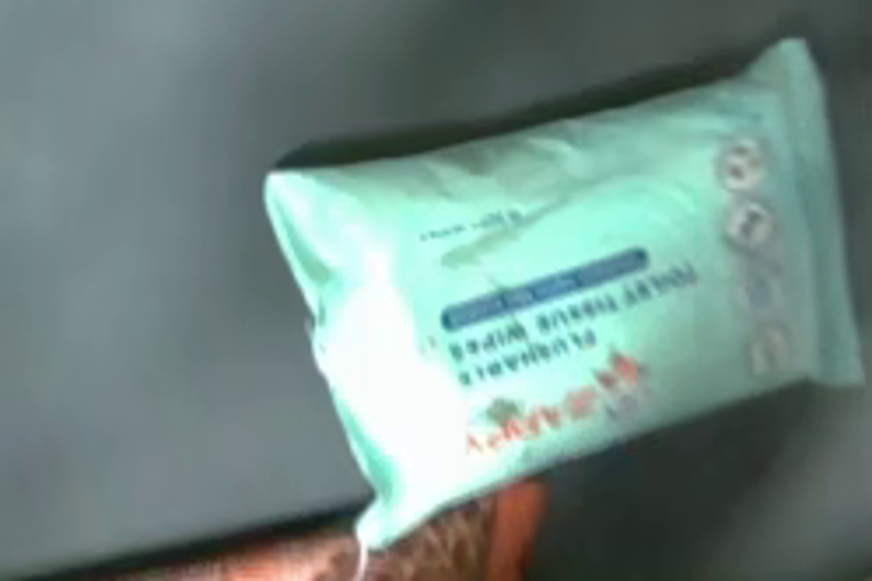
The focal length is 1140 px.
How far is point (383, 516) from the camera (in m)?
0.246
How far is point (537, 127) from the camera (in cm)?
25.2
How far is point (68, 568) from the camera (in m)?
0.241
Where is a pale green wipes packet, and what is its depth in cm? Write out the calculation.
Position in the image: (576, 281)
Edges: (539, 128), (626, 438)
Span in the image = sqrt((626 - 539)^2 + (438 - 128)^2) = 322 px
Physical span ≈ 7.3 cm
Distance = focal length * physical span / span in the image = 1140 * 7.3 / 322 = 25.8 cm
